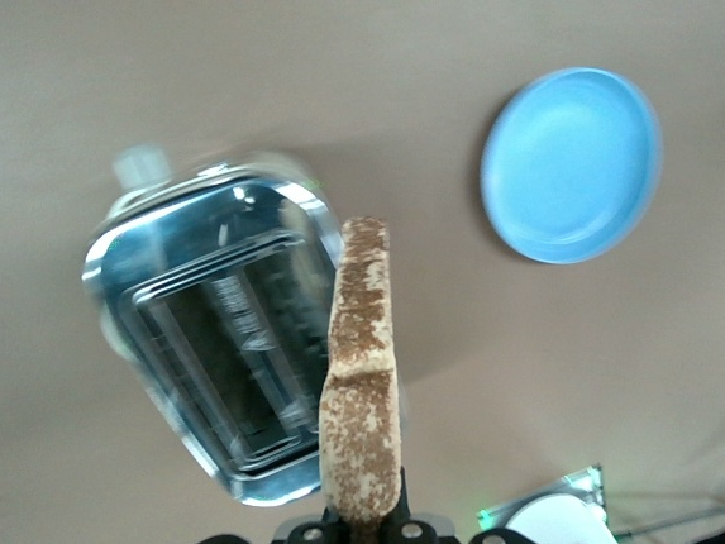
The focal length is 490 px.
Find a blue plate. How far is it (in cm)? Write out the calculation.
Position in the image: (572, 152)
Edges: (571, 68), (571, 262)
Apparent span = 262 - 68 = 194 px
Physical span: about 20.0 cm
Distance from the camera = focal length * physical span / apparent span = 490 * 20.0 / 194 = 50.5 cm
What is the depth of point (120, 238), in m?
0.285
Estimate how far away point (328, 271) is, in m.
0.325
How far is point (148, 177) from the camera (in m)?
0.438
